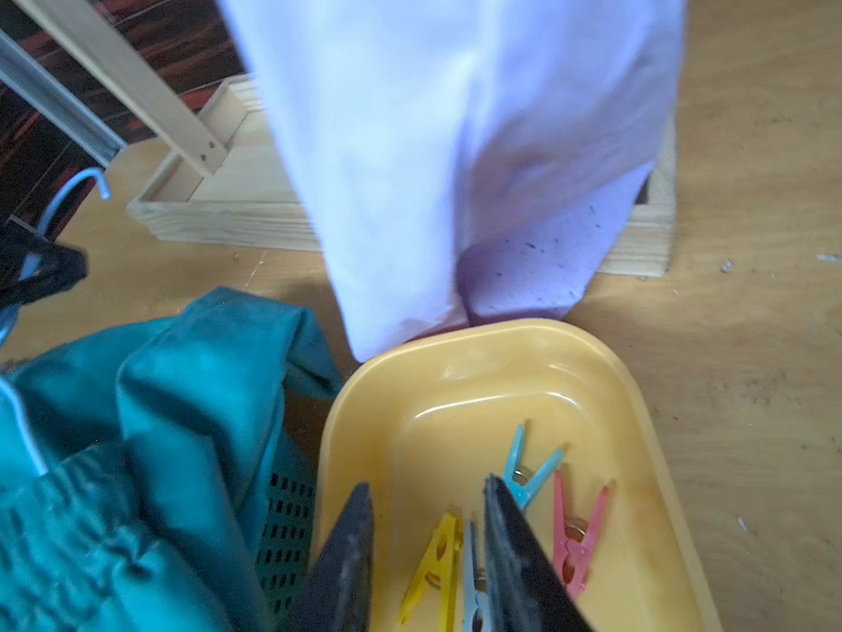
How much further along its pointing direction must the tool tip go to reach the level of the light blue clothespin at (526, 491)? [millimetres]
83 millimetres
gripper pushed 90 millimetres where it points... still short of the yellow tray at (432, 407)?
yes
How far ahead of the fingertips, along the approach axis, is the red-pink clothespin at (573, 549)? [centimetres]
5.7 centimetres
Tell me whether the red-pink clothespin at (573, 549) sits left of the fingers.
no
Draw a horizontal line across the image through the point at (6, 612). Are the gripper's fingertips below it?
no
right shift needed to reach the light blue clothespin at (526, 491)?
yes
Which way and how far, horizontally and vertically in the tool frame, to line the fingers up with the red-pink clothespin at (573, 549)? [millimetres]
76 millimetres right, then 114 millimetres down
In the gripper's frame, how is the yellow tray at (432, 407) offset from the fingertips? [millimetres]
8 millimetres right, then 104 millimetres down, then 138 millimetres forward
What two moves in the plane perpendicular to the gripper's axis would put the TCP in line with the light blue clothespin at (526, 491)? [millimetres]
58 millimetres right, then 107 millimetres down
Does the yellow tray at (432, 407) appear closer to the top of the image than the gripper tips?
yes
